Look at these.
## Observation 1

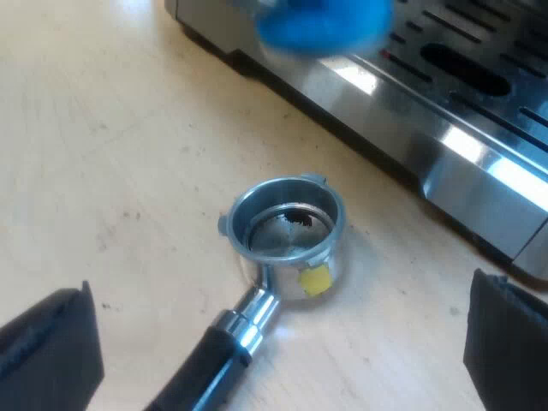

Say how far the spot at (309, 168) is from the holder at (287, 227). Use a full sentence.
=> The straight-line distance between the spot at (309, 168) and the holder at (287, 227) is 5.2 centimeters.
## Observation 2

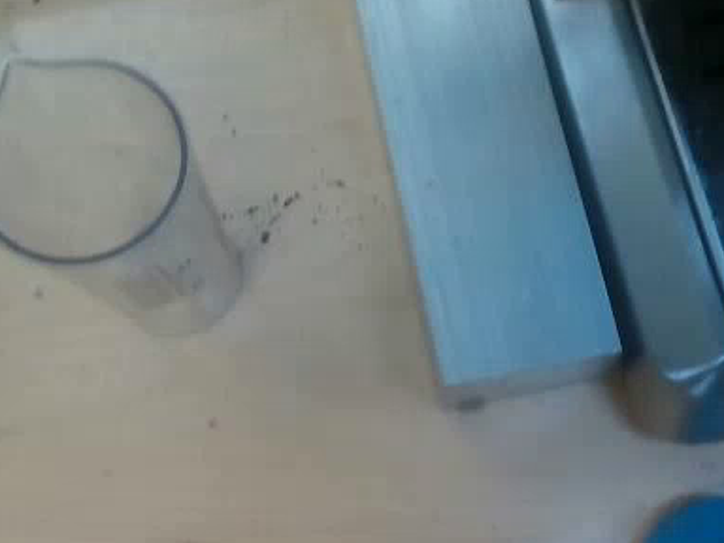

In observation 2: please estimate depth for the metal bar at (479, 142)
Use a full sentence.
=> The depth of the metal bar at (479, 142) is 32.6 centimeters.
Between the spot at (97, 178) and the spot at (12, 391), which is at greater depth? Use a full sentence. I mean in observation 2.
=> From the camera's viewpoint, the farther of the spot at (97, 178) and the spot at (12, 391) is the spot at (12, 391).
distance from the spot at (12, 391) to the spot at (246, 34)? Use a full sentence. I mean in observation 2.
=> As the crow flies, the spot at (12, 391) to the spot at (246, 34) is 14.2 centimeters.
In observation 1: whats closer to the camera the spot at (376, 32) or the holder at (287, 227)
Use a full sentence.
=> Comparing the spot at (376, 32) and the holder at (287, 227), the smaller distance from the camera belongs to the spot at (376, 32).
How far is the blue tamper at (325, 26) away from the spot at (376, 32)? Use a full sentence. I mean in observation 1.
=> The spot at (376, 32) lies at a distance from the blue tamper at (325, 26) of about 1.9 centimeters.
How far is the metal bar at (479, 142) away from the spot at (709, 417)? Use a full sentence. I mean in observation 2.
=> The spot at (709, 417) lies at a distance from the metal bar at (479, 142) of about 10.0 centimeters.
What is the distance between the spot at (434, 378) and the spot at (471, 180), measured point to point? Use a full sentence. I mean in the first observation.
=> Between the spot at (434, 378) and the spot at (471, 180), the distance is 9.9 centimeters.
